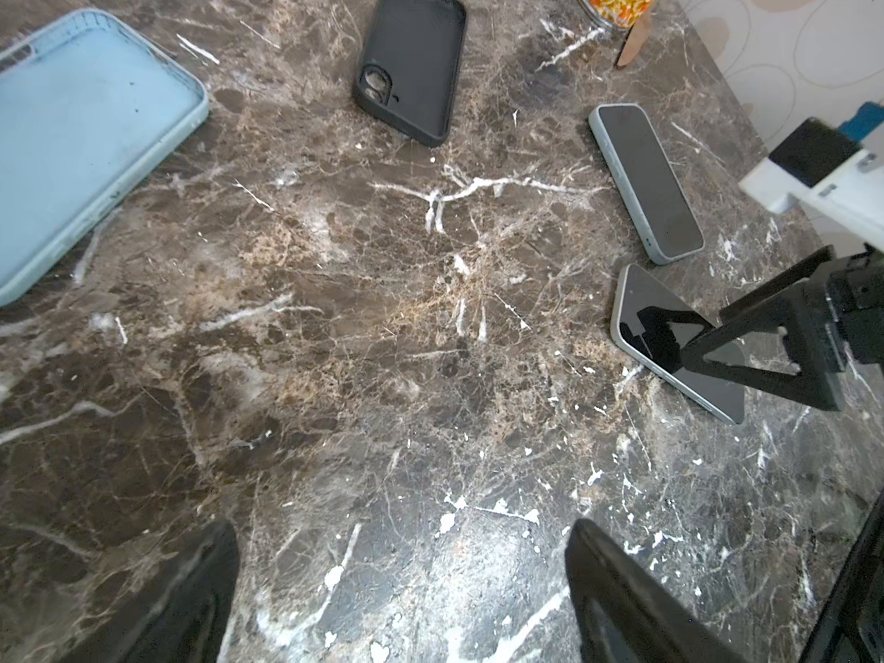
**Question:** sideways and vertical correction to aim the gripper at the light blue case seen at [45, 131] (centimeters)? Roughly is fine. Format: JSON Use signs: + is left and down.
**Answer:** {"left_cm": 17, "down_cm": -9}

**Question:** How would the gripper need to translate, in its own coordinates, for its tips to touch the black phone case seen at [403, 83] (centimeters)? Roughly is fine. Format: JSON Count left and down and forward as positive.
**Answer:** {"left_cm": -1, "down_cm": -12, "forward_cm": 26}

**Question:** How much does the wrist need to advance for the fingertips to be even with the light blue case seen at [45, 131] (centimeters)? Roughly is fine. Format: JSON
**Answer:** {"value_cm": 14}

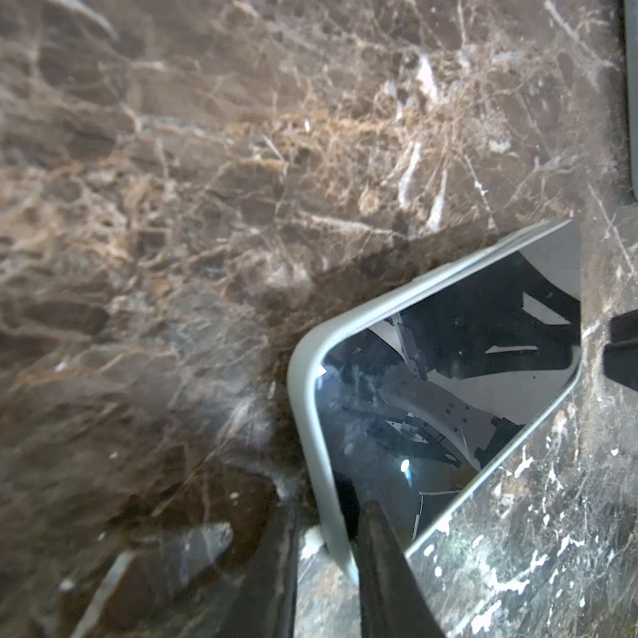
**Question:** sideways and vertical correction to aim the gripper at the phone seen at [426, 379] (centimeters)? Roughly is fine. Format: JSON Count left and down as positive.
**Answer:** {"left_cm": -3, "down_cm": -2}

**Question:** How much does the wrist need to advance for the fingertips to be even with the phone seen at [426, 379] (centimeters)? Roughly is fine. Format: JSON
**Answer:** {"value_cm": 3}

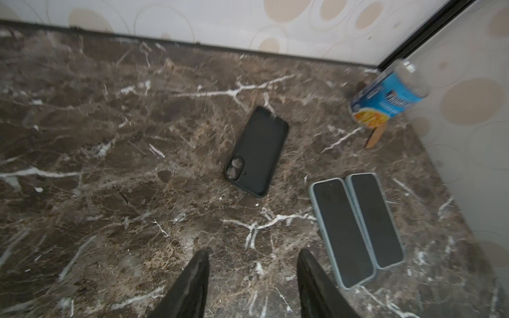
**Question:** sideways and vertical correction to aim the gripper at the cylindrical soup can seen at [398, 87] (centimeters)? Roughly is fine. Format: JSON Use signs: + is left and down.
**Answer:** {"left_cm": -27, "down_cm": -5}

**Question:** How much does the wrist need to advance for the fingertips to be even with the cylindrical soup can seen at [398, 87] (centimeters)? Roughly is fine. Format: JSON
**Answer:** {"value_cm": 28}

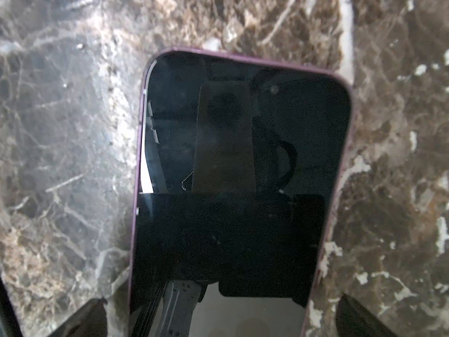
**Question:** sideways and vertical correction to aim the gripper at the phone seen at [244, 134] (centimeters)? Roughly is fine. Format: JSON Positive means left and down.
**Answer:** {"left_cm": -1, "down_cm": -6}

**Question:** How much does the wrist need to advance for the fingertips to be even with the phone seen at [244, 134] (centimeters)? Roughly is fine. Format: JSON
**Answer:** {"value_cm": 3}

